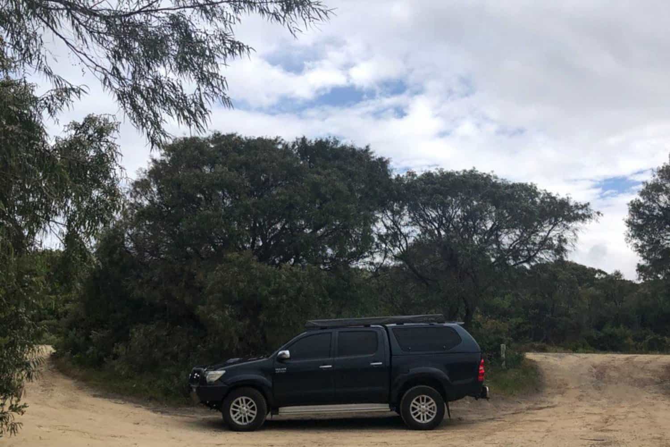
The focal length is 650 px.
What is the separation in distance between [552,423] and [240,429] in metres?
5.74

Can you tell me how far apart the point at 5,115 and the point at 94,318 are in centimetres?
1188

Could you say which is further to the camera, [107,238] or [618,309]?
[618,309]

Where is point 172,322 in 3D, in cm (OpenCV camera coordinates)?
(-407, 249, 1638)

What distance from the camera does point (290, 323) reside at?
14703 mm

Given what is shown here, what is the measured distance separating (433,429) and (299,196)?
22.7 feet

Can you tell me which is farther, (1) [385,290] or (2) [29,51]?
(1) [385,290]

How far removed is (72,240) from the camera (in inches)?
284

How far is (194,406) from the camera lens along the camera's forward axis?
567 inches

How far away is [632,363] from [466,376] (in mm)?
12294

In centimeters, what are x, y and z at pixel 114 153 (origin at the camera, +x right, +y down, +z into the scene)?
(-256, -82, 759)

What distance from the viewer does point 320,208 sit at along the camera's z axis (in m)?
16.5

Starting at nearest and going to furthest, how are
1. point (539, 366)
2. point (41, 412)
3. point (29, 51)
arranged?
point (29, 51)
point (41, 412)
point (539, 366)

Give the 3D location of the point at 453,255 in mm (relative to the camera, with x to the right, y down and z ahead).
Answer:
(3513, 959, 19375)

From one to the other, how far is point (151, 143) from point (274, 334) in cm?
782

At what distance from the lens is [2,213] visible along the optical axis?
640cm

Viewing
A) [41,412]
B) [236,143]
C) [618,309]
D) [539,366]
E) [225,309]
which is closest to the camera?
[41,412]

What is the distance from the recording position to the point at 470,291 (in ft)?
63.1

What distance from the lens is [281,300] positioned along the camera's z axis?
14.5 m

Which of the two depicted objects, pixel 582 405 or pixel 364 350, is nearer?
pixel 364 350

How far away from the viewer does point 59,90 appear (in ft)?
24.3

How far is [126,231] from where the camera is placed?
1598cm

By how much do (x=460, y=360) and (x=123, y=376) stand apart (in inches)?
326
